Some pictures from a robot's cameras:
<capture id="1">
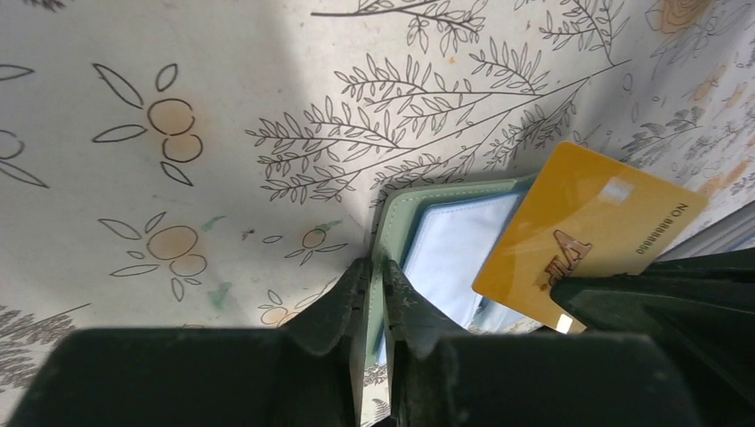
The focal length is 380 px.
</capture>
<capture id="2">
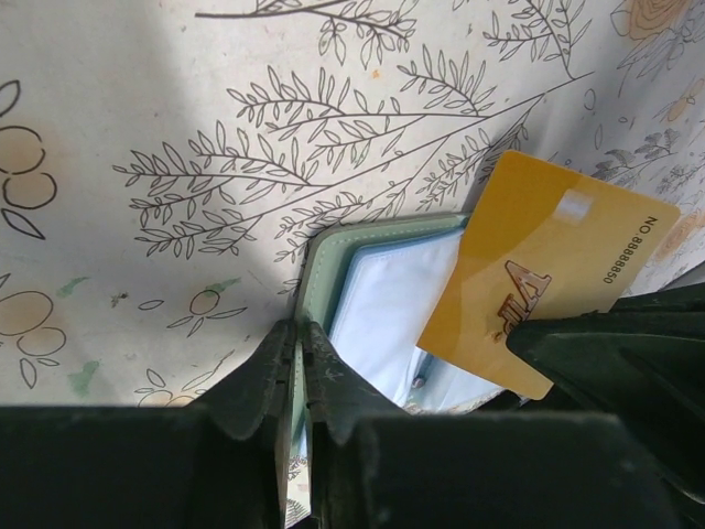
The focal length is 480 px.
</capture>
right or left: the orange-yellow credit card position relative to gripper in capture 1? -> right
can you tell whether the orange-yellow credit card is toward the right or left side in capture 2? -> right
